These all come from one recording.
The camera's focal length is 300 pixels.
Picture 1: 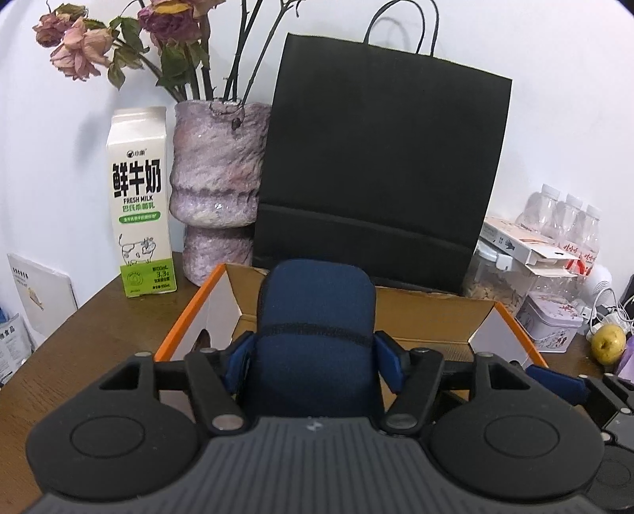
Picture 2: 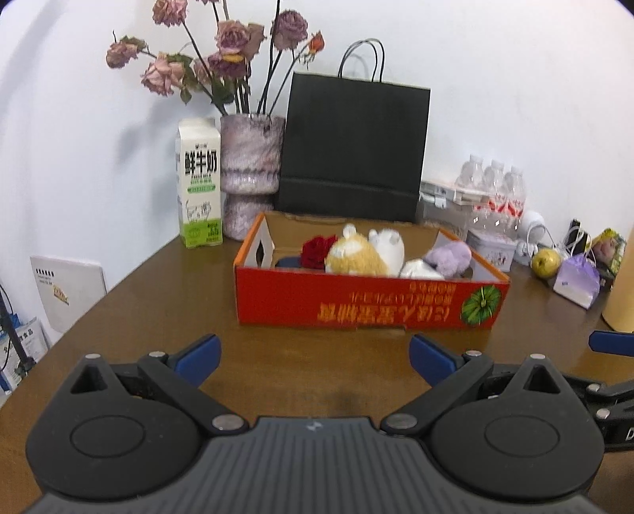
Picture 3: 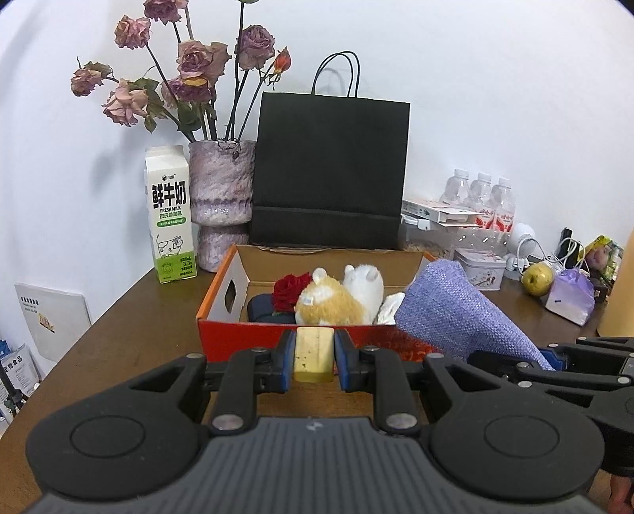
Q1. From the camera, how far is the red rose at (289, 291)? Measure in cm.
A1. 34.9

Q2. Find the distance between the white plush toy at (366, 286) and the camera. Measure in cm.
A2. 34.1

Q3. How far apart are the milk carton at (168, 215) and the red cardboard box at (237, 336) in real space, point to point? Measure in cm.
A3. 28.9

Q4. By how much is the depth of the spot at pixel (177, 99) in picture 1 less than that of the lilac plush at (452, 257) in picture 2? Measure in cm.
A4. 9.3

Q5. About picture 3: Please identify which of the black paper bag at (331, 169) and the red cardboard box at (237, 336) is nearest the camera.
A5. red cardboard box

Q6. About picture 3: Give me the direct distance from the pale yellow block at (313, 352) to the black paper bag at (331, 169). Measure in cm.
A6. 39.6

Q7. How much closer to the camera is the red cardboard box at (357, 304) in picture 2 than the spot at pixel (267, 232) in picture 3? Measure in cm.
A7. 20.0

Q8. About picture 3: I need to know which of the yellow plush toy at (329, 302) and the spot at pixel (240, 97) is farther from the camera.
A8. spot at pixel (240, 97)

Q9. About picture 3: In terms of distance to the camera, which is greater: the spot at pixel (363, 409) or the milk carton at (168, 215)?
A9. milk carton at (168, 215)

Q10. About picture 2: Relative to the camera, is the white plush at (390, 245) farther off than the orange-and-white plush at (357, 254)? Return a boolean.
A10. true

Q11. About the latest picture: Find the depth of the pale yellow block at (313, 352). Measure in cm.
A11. 13.4

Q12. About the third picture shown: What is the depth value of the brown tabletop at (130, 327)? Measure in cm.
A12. 34.2

